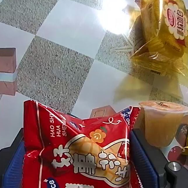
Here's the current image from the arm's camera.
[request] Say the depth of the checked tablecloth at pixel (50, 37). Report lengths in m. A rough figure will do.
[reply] 0.18 m.
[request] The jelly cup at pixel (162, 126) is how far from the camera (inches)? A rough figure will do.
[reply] 5 in.
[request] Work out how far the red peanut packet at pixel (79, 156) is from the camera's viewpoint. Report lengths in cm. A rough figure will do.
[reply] 10 cm.
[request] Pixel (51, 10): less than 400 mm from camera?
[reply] Yes.
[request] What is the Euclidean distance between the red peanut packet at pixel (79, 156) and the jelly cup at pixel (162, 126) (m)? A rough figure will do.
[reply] 0.08 m.
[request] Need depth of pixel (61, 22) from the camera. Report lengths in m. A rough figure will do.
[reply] 0.18 m.
